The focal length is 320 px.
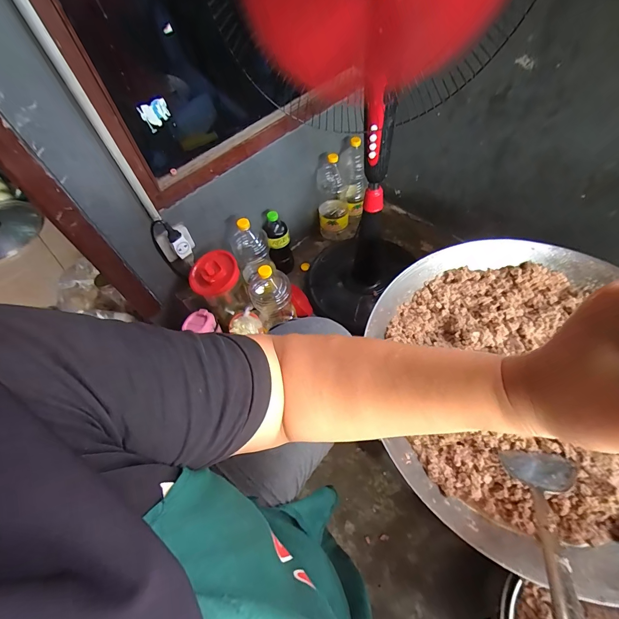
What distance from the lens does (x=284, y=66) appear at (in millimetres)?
666

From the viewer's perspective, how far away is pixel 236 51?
469mm

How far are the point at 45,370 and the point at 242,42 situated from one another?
0.521 m

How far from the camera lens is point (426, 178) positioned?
1.070 metres

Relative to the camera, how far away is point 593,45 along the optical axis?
2.036 feet

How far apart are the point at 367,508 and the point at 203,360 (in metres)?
0.686

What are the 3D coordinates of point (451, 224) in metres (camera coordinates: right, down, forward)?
(0.484, -0.291, 1.098)

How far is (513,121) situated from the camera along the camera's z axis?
0.801 m

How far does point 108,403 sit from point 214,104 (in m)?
0.733

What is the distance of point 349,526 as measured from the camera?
0.710 metres

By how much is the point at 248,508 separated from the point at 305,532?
0.627 ft

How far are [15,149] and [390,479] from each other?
0.937 meters

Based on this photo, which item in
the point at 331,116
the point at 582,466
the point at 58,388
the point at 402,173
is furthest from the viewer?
the point at 402,173

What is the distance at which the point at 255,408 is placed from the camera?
0.785 ft

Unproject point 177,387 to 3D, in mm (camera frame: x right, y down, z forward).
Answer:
(-78, 46, 189)

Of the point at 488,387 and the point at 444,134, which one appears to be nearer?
the point at 488,387

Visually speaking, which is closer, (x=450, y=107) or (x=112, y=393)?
(x=112, y=393)

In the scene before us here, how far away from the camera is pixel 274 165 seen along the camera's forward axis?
85.3 centimetres

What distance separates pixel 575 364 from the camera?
16.1cm

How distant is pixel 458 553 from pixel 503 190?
93.0cm

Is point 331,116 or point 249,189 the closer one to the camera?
point 249,189

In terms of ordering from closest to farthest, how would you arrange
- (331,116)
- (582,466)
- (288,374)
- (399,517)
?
(288,374) → (582,466) → (399,517) → (331,116)

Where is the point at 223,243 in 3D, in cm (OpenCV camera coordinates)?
(-23.2, -17.7, 86.6)
